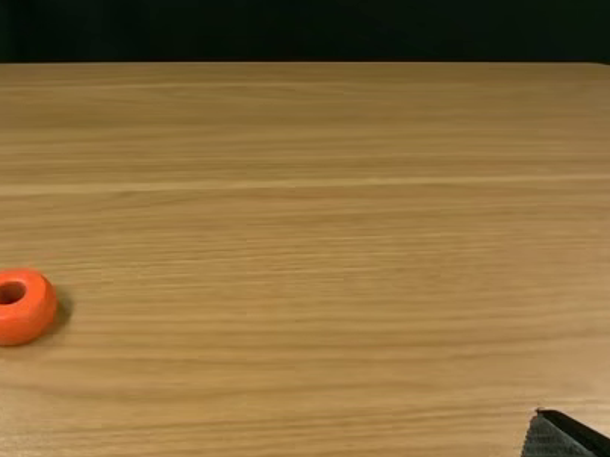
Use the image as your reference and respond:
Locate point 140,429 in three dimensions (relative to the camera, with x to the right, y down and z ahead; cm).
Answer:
(-7.3, 8.9, 25.2)

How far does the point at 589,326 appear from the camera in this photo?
33.8cm

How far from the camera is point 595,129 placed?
21.27 inches

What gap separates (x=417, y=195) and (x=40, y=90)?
1.141 feet

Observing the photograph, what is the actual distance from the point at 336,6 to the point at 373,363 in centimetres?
50.5

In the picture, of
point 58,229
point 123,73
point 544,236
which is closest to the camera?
point 58,229

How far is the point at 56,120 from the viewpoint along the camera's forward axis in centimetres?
47.1

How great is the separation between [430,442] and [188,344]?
12.3 centimetres

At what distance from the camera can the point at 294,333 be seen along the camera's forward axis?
30.9 cm

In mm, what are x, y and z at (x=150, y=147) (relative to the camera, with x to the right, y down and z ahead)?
(-121, -63, 450)

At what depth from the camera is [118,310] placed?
12.11 inches

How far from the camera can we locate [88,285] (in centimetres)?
32.0

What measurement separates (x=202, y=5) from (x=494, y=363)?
52.9 centimetres

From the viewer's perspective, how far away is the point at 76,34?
667mm

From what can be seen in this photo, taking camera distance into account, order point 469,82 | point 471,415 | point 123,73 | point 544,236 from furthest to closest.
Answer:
point 469,82 → point 123,73 → point 544,236 → point 471,415

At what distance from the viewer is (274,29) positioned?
692 mm

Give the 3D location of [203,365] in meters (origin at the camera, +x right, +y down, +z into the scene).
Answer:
(-0.050, 0.067, 0.285)

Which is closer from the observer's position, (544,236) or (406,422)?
(406,422)

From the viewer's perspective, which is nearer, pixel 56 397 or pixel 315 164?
pixel 56 397

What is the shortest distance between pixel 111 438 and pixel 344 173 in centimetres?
26.2

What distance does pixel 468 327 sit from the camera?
32.6cm

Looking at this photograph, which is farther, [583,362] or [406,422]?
[583,362]

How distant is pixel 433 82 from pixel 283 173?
0.792ft
